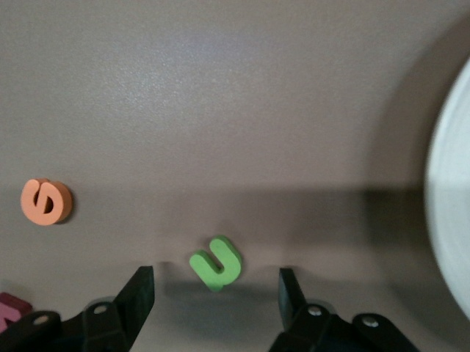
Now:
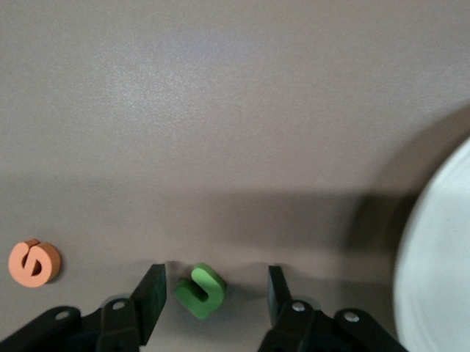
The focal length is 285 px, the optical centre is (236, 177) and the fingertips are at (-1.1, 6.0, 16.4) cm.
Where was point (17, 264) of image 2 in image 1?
[29, 201]
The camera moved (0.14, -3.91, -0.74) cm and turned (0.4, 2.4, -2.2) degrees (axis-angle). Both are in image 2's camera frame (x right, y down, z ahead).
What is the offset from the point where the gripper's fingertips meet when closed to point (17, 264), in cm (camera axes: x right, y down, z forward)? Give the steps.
Match in image 1: (29, 201)
Lens distortion: small
Without the rotation = (29, 201) rotated by (-0.4, -2.4, 2.2) degrees = (9, 195)
Disparity in y = 195 - 264 = -69 px
Pixels from centre = 195 - 177 = 18 px
Depth = (focal length * move down - pixels from centre * move ahead) / disparity = (285 * (-3.91) - 18 * (-0.74)) / (-69) = (-1114.35 - (-13.32)) / (-69) = -1101.03 / (-69) = 16.0 cm
Right of the camera: about -12.5 cm
Down from the camera: about 4.9 cm
Offset = (right, down, depth) - fingertips = (-12.5, 4.9, 16.0) - (-1.1, 6.0, 16.4) = (-11.4, -1.1, -0.4) cm
If I closed now, would that point be between the fingertips? no
